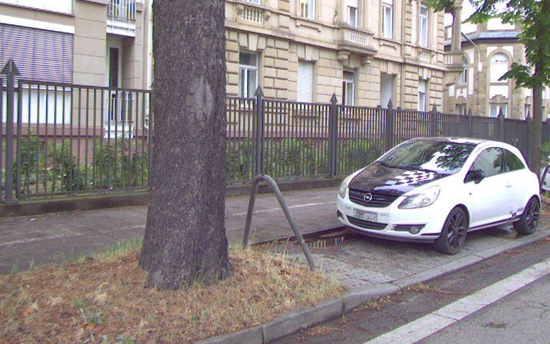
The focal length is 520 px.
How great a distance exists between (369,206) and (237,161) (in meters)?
4.68

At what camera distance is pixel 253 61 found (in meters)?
19.2

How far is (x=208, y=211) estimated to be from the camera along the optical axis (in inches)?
333

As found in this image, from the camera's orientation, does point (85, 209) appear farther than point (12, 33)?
No

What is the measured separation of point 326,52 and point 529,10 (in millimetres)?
11439

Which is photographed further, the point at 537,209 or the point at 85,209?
the point at 537,209

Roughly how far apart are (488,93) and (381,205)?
34.3m

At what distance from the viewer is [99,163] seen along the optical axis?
862 cm

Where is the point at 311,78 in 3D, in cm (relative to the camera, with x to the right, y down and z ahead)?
(148, -372, 2131)

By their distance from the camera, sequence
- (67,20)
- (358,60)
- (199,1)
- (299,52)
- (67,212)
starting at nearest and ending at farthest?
(199,1), (67,212), (67,20), (299,52), (358,60)

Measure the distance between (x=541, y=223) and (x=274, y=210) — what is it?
4672 millimetres

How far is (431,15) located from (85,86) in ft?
76.9

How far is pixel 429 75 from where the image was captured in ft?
90.1

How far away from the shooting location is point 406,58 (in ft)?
84.0

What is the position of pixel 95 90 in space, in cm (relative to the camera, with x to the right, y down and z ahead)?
(-293, -128, 823)

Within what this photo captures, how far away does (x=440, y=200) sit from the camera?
6.69 meters

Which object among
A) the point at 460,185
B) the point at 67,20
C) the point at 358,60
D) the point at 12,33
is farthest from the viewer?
the point at 358,60

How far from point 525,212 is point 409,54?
18.8 metres

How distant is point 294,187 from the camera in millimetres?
11663

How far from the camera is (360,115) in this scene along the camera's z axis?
23.3 meters

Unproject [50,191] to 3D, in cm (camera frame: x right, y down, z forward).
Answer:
(-425, 36, 962)

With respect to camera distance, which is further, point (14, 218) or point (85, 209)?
point (85, 209)

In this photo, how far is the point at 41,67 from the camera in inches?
519
